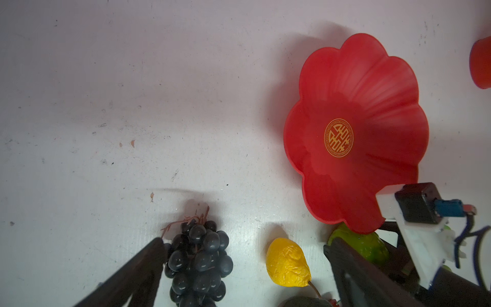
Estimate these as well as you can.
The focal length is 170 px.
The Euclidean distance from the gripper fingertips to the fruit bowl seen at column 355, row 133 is 285 millimeters.
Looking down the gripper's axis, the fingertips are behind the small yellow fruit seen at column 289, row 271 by 66 millimeters.
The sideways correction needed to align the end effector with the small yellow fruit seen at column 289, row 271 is 54 millimeters right.
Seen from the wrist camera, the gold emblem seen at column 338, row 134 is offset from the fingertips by 155 millimeters right.
